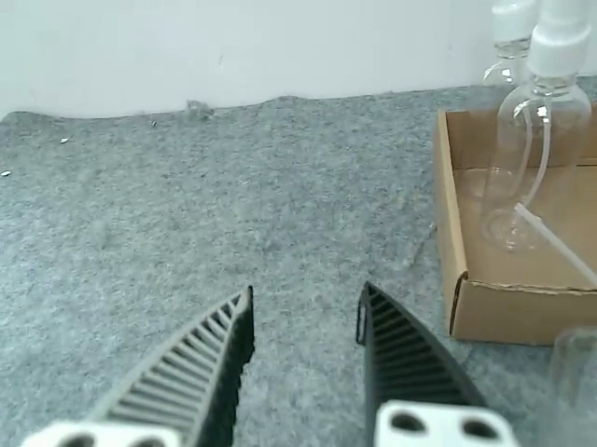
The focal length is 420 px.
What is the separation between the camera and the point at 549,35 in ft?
0.585

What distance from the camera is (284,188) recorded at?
1.124 feet

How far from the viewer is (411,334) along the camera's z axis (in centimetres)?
9.9

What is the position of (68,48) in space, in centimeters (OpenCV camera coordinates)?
(-24.5, -19.0, 45.2)

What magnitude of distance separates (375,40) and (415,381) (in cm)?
39.0

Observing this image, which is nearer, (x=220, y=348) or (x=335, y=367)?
(x=220, y=348)

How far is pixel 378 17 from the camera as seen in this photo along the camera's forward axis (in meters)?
0.394

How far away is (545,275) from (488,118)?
109mm

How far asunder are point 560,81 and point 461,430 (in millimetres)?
183

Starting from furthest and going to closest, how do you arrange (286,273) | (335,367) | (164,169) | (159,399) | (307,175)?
1. (164,169)
2. (307,175)
3. (286,273)
4. (335,367)
5. (159,399)

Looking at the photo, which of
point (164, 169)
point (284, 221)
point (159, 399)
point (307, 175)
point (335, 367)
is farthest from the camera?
point (164, 169)

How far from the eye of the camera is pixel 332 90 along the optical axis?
0.446 metres

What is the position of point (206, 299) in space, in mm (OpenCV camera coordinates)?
(-58, 47, 270)

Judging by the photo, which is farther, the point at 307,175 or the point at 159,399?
the point at 307,175

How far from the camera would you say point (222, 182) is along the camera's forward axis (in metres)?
0.363

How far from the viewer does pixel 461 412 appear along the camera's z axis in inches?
2.88

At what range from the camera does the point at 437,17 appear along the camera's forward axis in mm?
388

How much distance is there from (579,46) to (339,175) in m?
0.191

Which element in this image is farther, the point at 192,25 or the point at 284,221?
the point at 192,25

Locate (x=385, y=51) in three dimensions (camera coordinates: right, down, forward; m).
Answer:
(0.087, -0.171, 0.414)

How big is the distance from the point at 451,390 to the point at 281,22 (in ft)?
1.317

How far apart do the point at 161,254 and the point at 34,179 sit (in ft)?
0.668

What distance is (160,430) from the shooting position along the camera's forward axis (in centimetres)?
7.0
